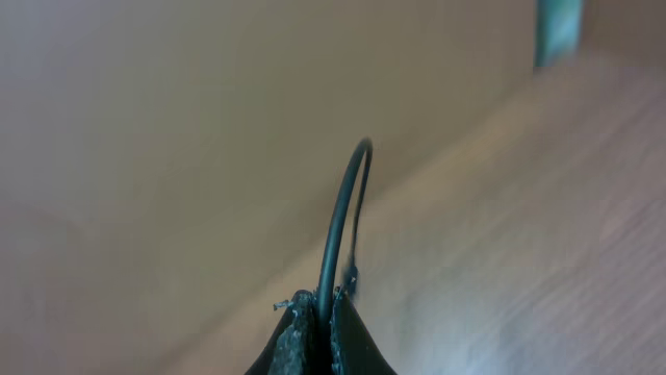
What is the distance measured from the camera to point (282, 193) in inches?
18.85

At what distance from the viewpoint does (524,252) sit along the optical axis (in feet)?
1.301

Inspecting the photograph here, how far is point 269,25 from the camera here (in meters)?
0.353

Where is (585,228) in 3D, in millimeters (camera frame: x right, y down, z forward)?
(292, 49, 382)

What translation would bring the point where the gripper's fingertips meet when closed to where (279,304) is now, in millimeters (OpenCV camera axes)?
(-76, 144, 413)

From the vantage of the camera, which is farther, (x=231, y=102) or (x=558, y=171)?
(x=558, y=171)

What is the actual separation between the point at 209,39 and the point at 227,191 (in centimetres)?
18.5

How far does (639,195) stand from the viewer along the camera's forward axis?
0.377m

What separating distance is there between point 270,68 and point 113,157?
0.192 m

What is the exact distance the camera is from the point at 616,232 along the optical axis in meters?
0.366

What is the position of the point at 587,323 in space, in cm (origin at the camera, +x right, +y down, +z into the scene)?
(25.6, 13.7, 33.3)

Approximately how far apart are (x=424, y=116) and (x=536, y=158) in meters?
0.166

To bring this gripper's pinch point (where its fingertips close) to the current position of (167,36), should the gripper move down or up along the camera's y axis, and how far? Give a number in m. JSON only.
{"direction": "up", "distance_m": 0.176}

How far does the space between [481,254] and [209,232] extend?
0.355 meters

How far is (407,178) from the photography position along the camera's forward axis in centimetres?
53.7

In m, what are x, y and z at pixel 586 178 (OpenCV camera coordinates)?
(0.316, -0.009, 0.412)

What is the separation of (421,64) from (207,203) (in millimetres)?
345

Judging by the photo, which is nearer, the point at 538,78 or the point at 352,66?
the point at 352,66

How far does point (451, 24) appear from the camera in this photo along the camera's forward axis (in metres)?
0.451

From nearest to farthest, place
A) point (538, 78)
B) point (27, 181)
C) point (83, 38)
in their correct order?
point (83, 38), point (27, 181), point (538, 78)

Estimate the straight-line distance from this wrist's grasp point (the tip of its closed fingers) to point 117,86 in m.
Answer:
0.333

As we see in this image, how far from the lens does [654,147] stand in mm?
399

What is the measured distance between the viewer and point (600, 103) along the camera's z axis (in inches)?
18.13

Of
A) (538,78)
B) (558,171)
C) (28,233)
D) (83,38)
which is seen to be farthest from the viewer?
(538,78)

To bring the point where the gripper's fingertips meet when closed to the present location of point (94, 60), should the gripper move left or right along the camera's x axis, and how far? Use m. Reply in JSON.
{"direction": "left", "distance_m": 0.214}

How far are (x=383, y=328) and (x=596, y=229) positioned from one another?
0.886 feet

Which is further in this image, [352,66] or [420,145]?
[420,145]
